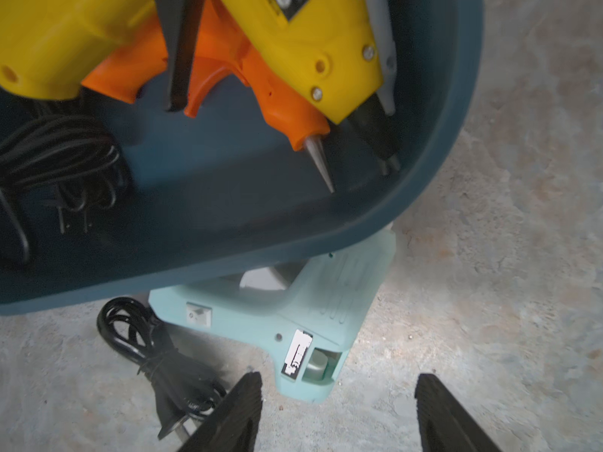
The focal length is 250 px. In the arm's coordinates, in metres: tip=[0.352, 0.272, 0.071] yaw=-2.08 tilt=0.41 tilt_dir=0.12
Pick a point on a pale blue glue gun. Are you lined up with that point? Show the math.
Pale blue glue gun: pixel (300, 321)
Where the gripper would land: (356, 337)
Gap right in the image ≈ -0.028 m
Gap up in the image ≈ 0.006 m
Image right, in the arm's axes = (cos(yaw), sin(yaw)) = (cos(-2.08), sin(-2.08)) = (-0.487, -0.873)
Image up, in the arm's axes = (-sin(yaw), cos(yaw)) = (0.873, -0.487)
Move = gap right × image right + gap up × image up = -0.028 × (-0.487, -0.873) + 0.006 × (0.873, -0.487) = (0.019, 0.022) m
New position = tip + move = (0.352, 0.272) + (0.019, 0.022) = (0.371, 0.294) m
Distance to move = √(0.019² + 0.022²) = 0.029 m
Lined up (within 0.02 m)? 0.029 ≥ 0.02, so no
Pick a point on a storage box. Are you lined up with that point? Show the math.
Storage box: pixel (183, 274)
Where the gripper would land: (356, 337)
Gap right in the image ≈ -0.055 m
Gap up in the image ≈ 0.039 m
Image right, in the arm's axes = (cos(yaw), sin(yaw)) = (cos(-2.08), sin(-2.08)) = (-0.487, -0.873)
Image up, in the arm's axes = (-sin(yaw), cos(yaw)) = (0.873, -0.487)
Move = gap right × image right + gap up × image up = -0.055 × (-0.487, -0.873) + 0.039 × (0.873, -0.487) = (0.061, 0.029) m
New position = tip + move = (0.352, 0.272) + (0.061, 0.029) = (0.413, 0.301) m
Distance to move = √(0.061² + 0.029²) = 0.068 m
Lined up (within 0.02 m)? 0.068 ≥ 0.02, so no
